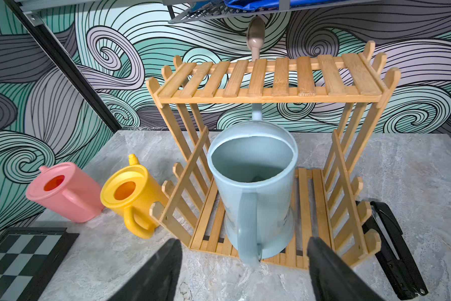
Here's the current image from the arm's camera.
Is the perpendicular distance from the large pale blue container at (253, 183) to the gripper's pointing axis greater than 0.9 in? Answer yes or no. Yes.
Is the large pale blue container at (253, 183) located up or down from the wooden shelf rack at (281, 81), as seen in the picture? Down.
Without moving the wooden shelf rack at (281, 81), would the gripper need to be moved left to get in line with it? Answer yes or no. No.
